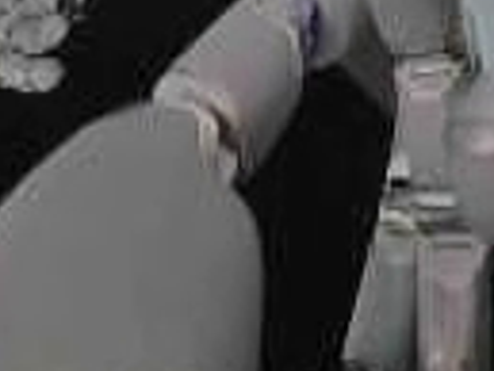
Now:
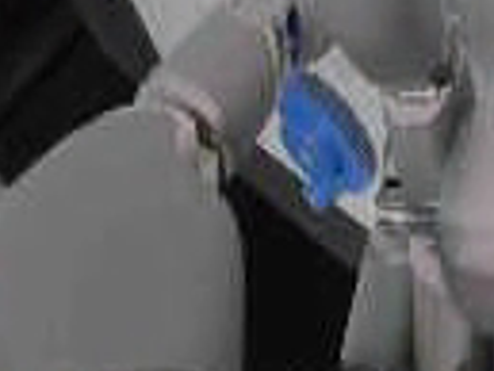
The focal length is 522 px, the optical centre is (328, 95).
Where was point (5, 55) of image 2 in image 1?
out of view
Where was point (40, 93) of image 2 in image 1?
out of view
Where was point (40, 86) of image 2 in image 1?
out of view
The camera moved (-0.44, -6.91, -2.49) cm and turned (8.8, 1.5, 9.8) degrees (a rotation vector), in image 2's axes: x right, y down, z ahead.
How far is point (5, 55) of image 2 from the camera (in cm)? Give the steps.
In image 1: out of view, so can't triangulate
Estimated depth ≈ 128.8 cm
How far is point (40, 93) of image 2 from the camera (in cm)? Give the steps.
In image 1: out of view, so can't triangulate
Estimated depth ≈ 129.3 cm
